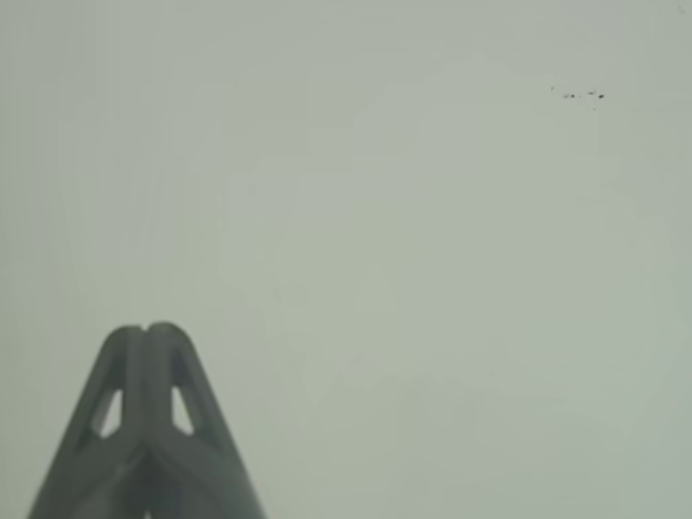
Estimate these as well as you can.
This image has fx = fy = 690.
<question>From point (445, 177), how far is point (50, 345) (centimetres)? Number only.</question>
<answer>42.3</answer>
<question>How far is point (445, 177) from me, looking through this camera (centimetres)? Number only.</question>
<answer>65.6</answer>
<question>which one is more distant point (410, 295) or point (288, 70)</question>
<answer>point (410, 295)</answer>
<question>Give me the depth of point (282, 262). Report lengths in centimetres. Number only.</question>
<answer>67.3</answer>
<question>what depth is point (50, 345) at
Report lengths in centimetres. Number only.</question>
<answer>66.8</answer>
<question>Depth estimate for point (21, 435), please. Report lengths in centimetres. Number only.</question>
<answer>70.0</answer>
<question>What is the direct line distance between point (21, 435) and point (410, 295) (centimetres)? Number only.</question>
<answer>45.0</answer>
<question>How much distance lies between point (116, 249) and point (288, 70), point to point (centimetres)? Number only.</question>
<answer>22.7</answer>
